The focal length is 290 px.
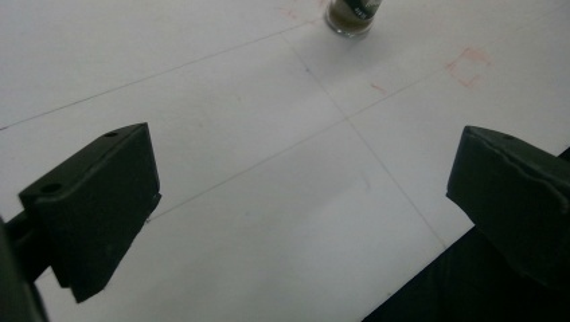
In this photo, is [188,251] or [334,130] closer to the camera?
[188,251]

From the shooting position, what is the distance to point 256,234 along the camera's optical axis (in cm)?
16.9

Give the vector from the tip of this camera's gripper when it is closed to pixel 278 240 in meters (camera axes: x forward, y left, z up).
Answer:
(0.062, 0.008, -0.051)

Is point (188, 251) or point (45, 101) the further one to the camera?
point (45, 101)

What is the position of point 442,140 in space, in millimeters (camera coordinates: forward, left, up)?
(219, -119, 16)

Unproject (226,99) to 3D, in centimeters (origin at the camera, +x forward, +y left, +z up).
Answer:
(20.3, 4.1, 4.3)

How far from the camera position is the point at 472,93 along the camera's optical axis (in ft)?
0.799

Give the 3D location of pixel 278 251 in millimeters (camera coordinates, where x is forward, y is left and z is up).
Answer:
(167, 4, -52)

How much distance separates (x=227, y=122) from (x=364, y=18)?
0.459ft

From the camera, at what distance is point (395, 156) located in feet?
0.677

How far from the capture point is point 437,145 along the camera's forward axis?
0.709ft

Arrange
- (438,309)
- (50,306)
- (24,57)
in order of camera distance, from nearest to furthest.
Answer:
(50,306) < (438,309) < (24,57)

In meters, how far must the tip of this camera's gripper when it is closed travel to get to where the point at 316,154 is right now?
0.091

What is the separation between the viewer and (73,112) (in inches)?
7.11

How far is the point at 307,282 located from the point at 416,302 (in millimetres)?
65

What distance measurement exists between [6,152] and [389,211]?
230mm

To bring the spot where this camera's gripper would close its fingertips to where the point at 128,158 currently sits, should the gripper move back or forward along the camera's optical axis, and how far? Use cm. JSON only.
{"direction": "back", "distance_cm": 3.3}

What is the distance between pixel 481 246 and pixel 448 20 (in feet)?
0.693

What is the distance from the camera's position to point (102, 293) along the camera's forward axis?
0.145 metres

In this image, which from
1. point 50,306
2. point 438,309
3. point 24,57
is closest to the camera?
point 50,306

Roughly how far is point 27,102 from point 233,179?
13.5cm

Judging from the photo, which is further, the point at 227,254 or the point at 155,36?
the point at 155,36

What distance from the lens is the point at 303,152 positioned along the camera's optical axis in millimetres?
196

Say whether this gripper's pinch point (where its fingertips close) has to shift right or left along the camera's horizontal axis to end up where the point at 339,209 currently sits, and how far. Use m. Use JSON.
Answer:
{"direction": "right", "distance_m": 0.029}

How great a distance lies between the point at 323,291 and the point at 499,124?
0.647ft

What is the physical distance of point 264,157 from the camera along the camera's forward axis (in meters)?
0.190

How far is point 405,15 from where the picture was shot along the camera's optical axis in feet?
0.886
